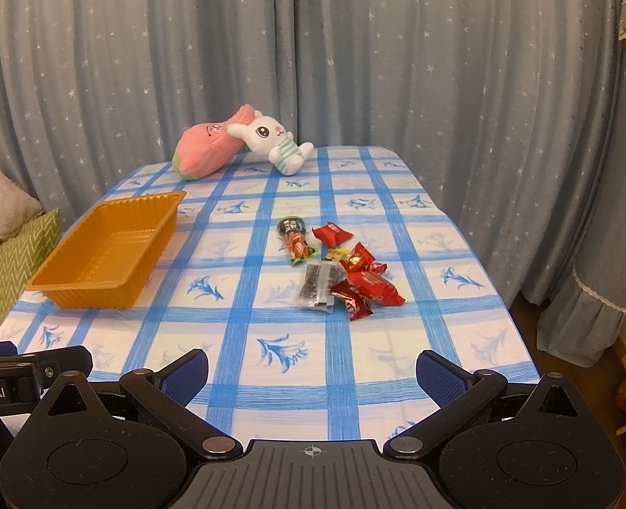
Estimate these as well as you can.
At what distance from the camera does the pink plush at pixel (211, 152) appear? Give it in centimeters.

Around 70.8 centimeters.

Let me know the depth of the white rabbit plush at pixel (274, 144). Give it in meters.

0.695 meters or so.

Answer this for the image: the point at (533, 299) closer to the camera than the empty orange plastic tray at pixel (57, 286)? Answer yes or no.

No.

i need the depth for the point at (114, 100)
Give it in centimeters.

About 82.8 centimeters.

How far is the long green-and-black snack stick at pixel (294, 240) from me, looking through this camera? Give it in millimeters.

It's roughly 478 millimeters from the lens.

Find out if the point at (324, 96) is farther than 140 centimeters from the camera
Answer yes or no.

No.

